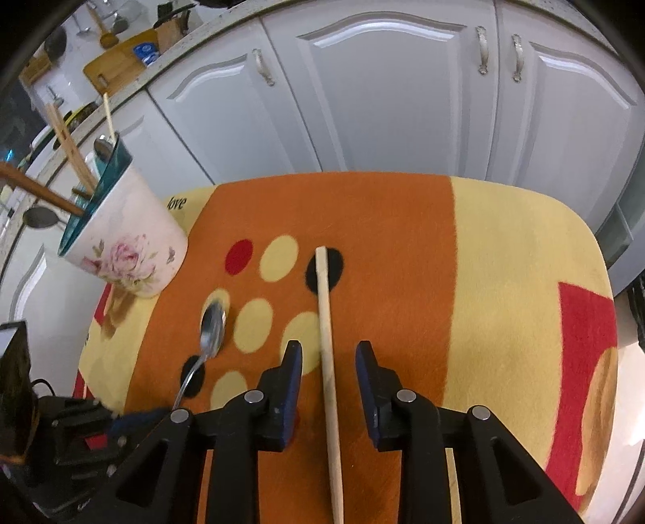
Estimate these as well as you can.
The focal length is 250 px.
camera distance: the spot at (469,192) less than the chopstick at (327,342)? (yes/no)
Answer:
no
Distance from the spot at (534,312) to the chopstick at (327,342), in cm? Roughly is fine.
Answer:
~14 centimetres
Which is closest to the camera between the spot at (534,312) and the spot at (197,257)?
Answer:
the spot at (534,312)
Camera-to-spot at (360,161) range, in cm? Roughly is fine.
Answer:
~59 centimetres
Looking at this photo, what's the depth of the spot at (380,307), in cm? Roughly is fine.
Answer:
~15 centimetres
